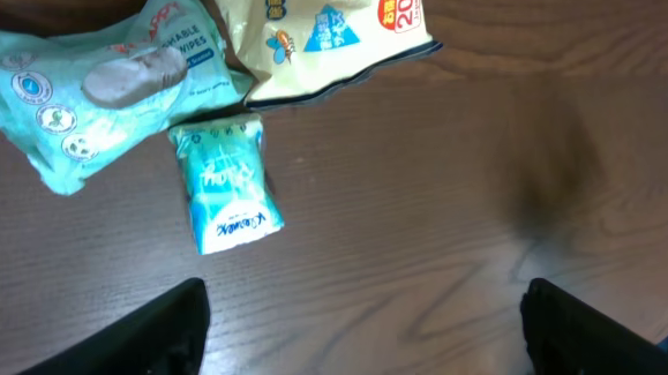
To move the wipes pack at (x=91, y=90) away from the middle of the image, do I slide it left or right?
left
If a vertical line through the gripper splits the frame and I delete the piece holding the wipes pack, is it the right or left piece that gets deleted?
left
